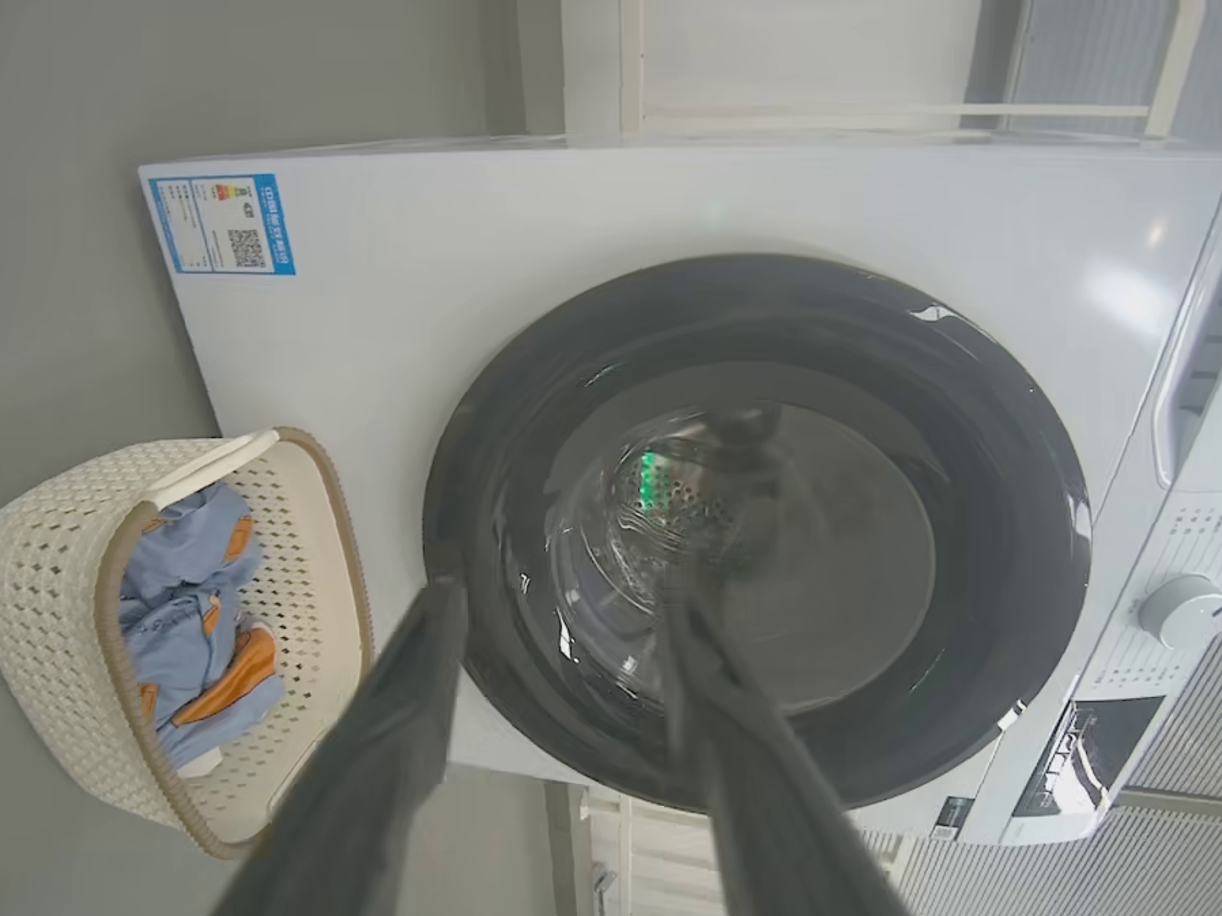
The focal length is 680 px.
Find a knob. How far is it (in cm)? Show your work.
Position in the image: (1184, 610)
Edges: (1158, 639), (1213, 584)
Span in the image = sqrt((1213 - 1158)^2 + (639 - 584)^2) = 78 px
Actual span: about 5.0 cm
Distance from the camera = focal length * actual span / span in the image = 680 * 5.0 / 78 = 43.6 cm
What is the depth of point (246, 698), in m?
0.528
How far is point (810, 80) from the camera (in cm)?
102.6
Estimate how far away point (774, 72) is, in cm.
103.2
